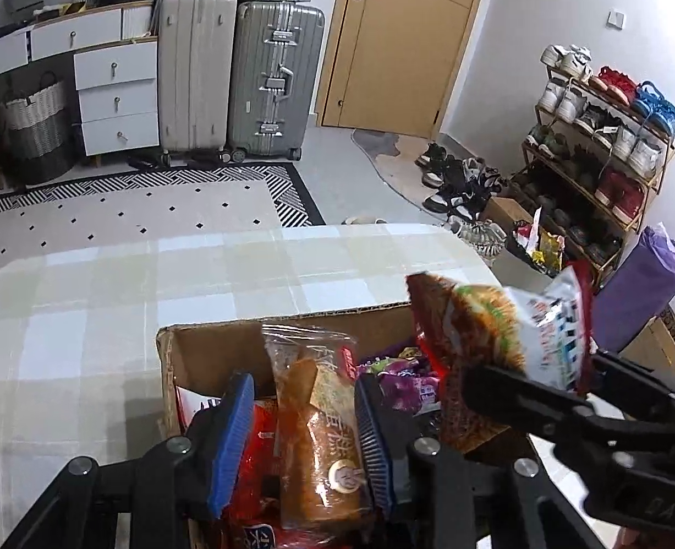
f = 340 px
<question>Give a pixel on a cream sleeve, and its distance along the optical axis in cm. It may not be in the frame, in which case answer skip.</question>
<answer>skip</answer>
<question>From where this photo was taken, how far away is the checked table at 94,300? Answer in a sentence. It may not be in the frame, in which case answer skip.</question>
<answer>It's about 30.7 cm away.</answer>
